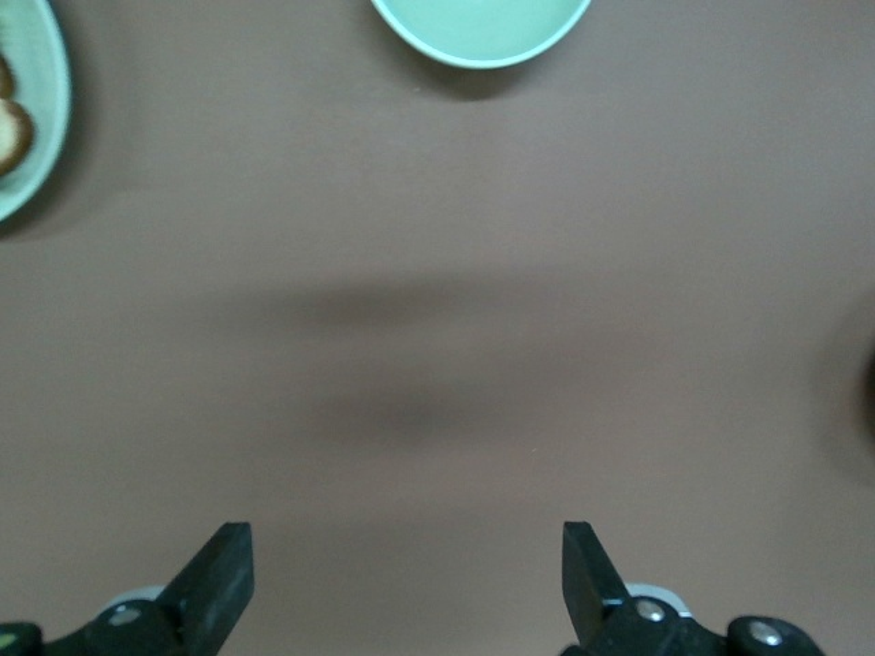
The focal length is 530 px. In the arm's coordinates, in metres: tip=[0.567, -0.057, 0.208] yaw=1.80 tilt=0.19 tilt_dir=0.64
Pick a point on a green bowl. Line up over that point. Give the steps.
Green bowl: pixel (460, 33)
Where the gripper would land: (402, 342)
Gap right in the picture ≈ 0.040 m
Gap up in the picture ≈ 0.194 m
Picture right, in the arm's axes = (cos(yaw), sin(yaw)) = (cos(1.80), sin(1.80)) = (-0.227, 0.974)
Picture up, in the arm's axes = (-sin(yaw), cos(yaw)) = (-0.974, -0.227)
Move = gap right × picture right + gap up × picture up = 0.040 × (-0.227, 0.974) + 0.194 × (-0.974, -0.227) = (-0.198, -0.005) m
New position = tip + move = (0.567, -0.057) + (-0.198, -0.005) = (0.369, -0.062) m
Distance to move = √((-0.198)² + (-0.005)²) = 0.198 m
Lined up before the move (within 0.02 m)? 0.198 ≥ 0.02, so no
